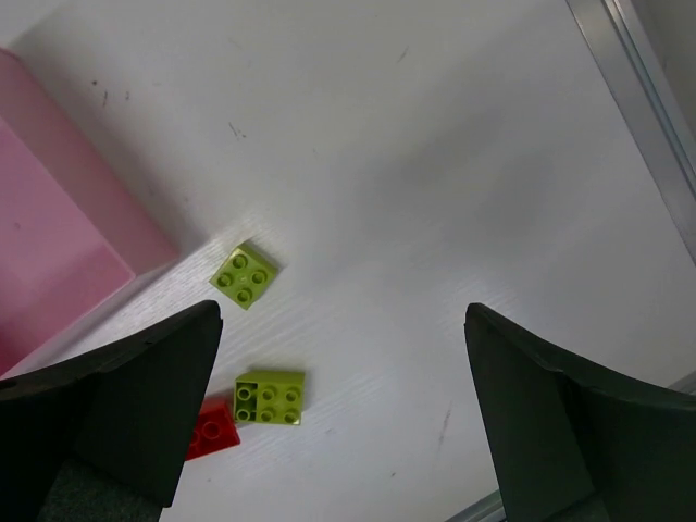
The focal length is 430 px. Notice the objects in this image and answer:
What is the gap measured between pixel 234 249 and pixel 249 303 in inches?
1.47

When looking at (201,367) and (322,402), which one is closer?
(201,367)

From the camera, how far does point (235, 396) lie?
29.4 cm

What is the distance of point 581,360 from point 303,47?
0.846ft

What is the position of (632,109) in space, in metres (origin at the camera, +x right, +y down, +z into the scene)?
(0.193, -0.105, 0.297)

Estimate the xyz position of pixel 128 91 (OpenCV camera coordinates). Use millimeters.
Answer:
(-149, -108, 275)

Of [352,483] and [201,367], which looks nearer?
[201,367]

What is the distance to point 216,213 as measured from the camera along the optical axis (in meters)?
0.29

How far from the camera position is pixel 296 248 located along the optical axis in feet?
0.98

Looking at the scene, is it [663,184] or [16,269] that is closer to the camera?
[16,269]

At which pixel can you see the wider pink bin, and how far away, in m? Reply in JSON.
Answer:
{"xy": [65, 216], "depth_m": 0.282}

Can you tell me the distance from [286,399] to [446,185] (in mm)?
185

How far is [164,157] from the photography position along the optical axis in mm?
283

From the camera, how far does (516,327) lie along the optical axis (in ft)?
0.38

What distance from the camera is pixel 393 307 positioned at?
30.9 cm

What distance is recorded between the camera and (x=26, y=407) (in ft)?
0.21

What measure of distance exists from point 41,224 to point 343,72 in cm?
22.5

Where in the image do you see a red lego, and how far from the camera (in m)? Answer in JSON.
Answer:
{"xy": [216, 426], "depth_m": 0.296}

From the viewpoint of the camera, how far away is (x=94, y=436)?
0.262ft
